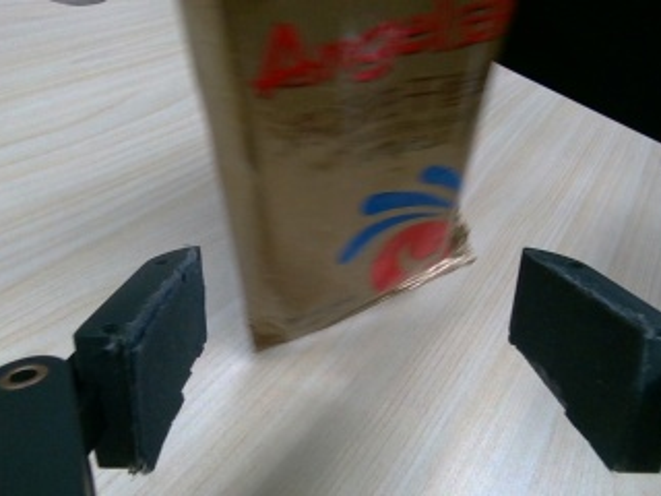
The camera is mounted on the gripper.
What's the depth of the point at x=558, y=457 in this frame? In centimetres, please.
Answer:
The point at x=558, y=457 lies at roughly 16.5 centimetres from the camera.
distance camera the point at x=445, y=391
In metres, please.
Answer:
Looking through the camera, the point at x=445, y=391 is about 0.173 metres away.
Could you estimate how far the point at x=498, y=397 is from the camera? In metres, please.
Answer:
The distance from the camera to the point at x=498, y=397 is 0.176 metres.
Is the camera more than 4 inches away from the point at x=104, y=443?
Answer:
No
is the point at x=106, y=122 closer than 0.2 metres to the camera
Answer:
No
